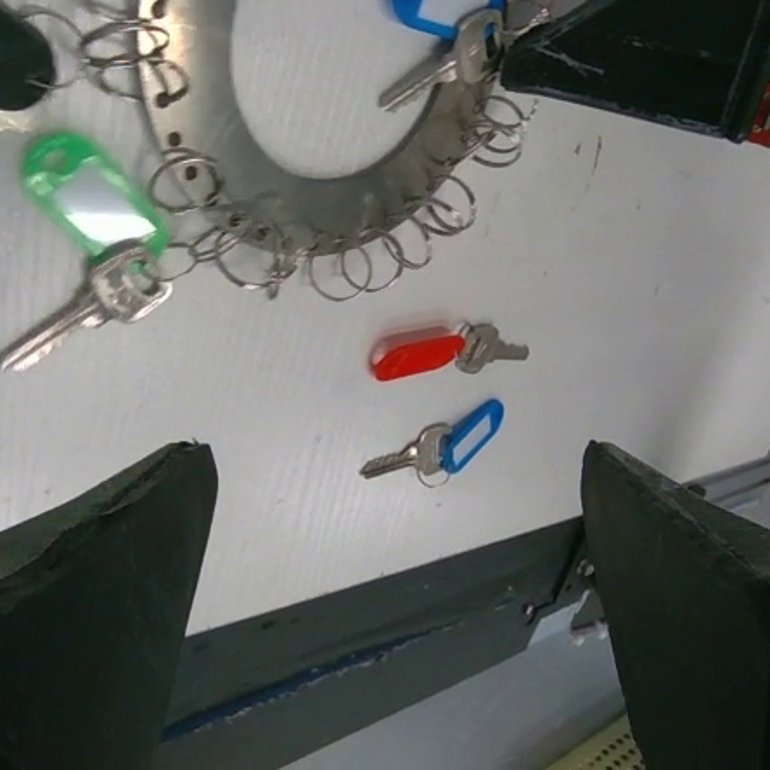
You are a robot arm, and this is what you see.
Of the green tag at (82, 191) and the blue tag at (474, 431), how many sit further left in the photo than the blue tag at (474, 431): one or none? one
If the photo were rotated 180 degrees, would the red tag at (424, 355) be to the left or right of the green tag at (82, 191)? left
